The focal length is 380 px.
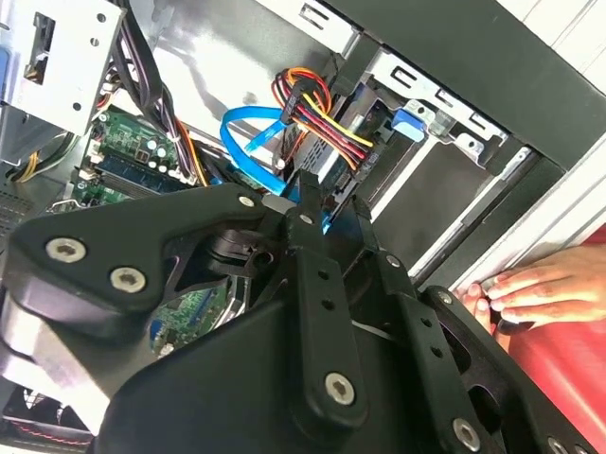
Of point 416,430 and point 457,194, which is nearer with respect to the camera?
point 416,430

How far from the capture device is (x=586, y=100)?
0.17m

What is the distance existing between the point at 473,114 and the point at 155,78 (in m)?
0.17

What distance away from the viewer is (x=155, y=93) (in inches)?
8.55

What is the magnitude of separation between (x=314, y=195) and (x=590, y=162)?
403 millimetres

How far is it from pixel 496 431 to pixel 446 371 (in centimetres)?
2.6

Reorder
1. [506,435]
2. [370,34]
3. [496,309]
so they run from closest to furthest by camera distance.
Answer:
1. [506,435]
2. [370,34]
3. [496,309]

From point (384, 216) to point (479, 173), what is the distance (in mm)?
113

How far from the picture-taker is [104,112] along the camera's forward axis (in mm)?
313

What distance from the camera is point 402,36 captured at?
153mm

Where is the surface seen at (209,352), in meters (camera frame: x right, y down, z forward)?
(-0.017, 0.024, 0.069)

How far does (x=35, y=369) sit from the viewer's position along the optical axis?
7.5cm

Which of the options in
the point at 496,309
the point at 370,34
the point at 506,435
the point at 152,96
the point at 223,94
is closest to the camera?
the point at 506,435

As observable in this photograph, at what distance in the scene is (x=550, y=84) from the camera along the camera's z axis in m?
0.17

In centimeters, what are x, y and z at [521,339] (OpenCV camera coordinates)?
(29.8, 15.6, 50.4)

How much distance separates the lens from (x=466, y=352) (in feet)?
0.35

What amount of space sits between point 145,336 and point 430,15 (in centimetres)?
15.5

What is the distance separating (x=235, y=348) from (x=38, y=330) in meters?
0.04

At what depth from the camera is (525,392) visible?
91mm

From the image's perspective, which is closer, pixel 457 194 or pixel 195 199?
pixel 195 199

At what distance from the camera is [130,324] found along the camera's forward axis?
67 millimetres

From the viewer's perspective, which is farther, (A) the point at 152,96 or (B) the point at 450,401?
(A) the point at 152,96

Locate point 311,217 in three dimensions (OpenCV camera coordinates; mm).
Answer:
(3, -2, 123)
